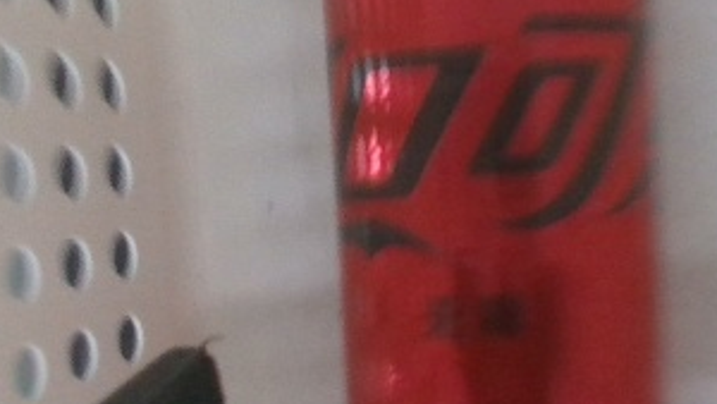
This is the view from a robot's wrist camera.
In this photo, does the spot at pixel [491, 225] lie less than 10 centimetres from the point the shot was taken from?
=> no
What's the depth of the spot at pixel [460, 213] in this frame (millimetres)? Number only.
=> 171
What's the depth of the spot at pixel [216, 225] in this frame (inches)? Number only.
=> 9.1
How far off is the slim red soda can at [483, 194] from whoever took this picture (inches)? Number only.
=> 6.7
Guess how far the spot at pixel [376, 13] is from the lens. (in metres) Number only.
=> 0.176
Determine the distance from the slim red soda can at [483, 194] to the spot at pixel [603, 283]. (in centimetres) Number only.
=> 2.5
